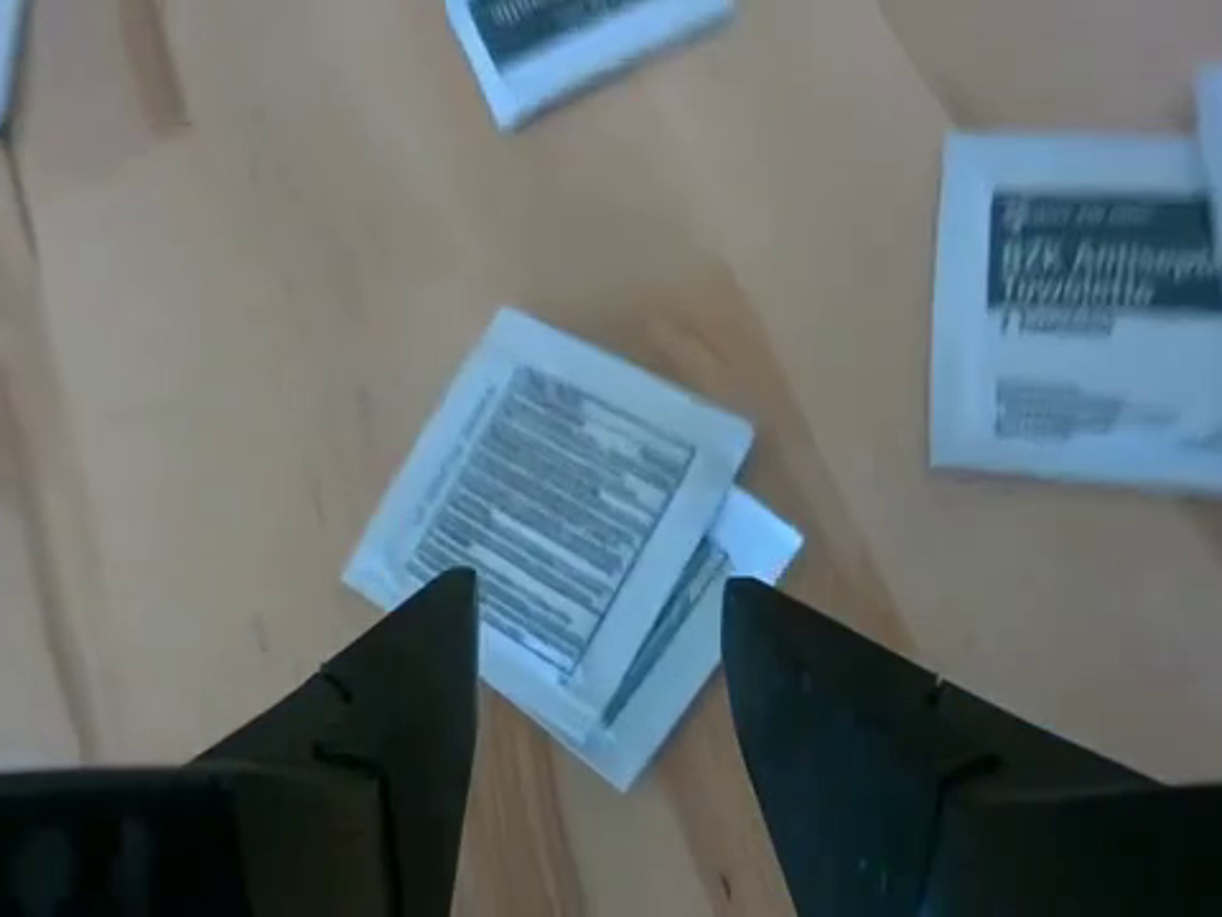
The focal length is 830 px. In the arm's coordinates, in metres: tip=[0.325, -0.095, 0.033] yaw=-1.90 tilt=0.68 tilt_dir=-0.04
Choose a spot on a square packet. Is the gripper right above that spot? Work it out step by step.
Square packet: at (553, 520)
Spot straight below the gripper: (632, 626)
Gap right in the image ≈ -0.012 m
Gap up in the image ≈ 0.017 m
Image right, in the arm's axes = (cos(yaw), sin(yaw)) = (cos(-1.90), sin(-1.90)) = (-0.323, -0.946)
Image up, in the arm's axes = (-sin(yaw), cos(yaw)) = (0.946, -0.323)
Move = gap right × image right + gap up × image up = -0.012 × (-0.323, -0.946) + 0.017 × (0.946, -0.323) = (0.020, 0.006) m
Goal = tip + move = (0.325, -0.095) + (0.020, 0.006) = (0.345, -0.089) m
Distance to move = √(0.020² + 0.006²) = 0.021 m
Lined up (within 0.02 m)? 0.021 ≥ 0.02, so no
